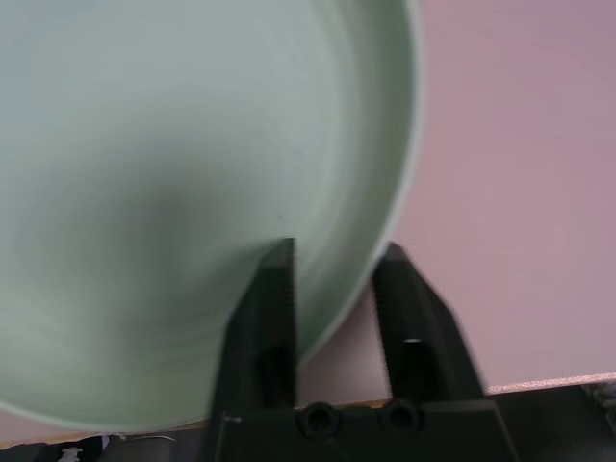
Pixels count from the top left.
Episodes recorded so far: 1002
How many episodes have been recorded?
1002 episodes.
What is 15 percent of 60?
15 percent of 60 is 9.
Distance from the green plate seen at (144,144) to the surface at (214,111), in mm?
That's roughly 28 mm.
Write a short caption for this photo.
A dark robot gripper reaches over the rim of a pale green plate on a pinkish surface.
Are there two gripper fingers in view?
Yes, two dark ones.
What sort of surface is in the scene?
A flat, pinkish tabletop.
What depth does the camera see the green plate seen at (144,144) at, in mm?
Estimated at 137 mm.
i need the depth for the surface at (333,329)
(in mm)
127 mm or so.
